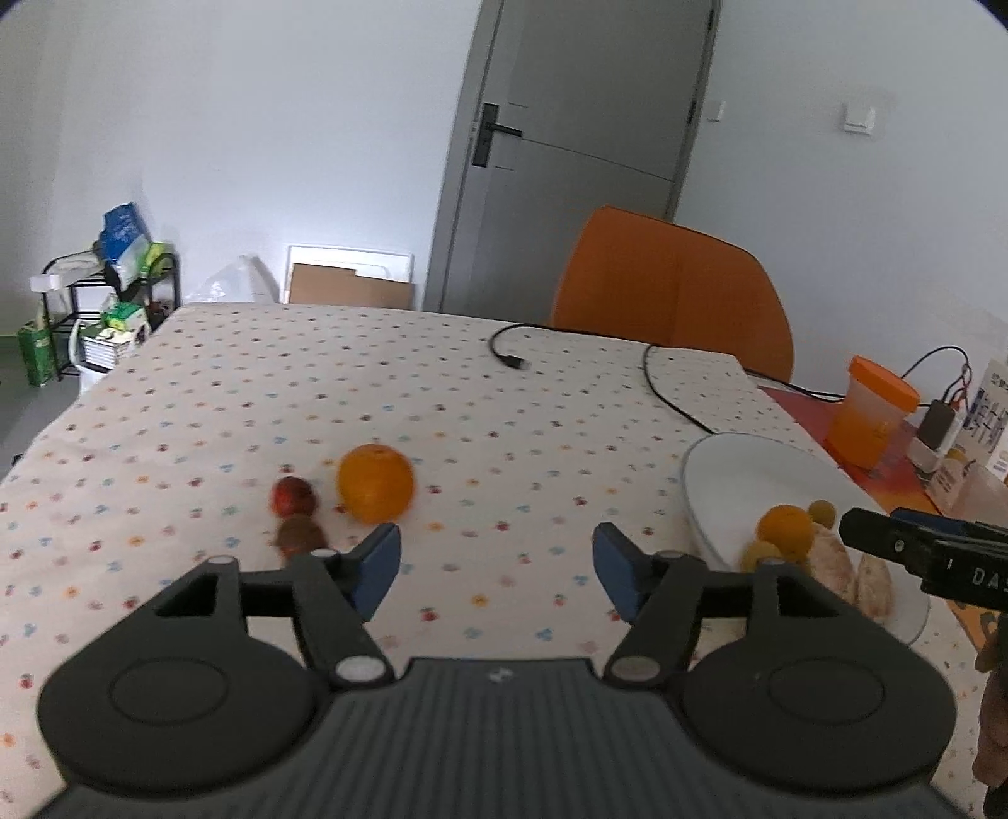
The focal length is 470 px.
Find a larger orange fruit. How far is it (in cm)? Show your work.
Location: (376, 473)
Edges: (337, 483), (414, 483)
Size in the image = 414 − 337 = 77 px
True size ≈ 3.9 cm
Distance = focal length × true size / size in the image = 470 × 3.9 / 77 = 23.8 cm
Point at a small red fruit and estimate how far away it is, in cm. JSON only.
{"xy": [292, 496], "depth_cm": 21.4}
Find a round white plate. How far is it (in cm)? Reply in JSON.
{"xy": [736, 476], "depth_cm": 30.8}
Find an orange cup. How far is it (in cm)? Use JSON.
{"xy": [876, 402], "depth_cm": 39.3}
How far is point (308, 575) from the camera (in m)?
0.09
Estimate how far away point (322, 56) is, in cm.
113.3
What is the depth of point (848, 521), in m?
0.18
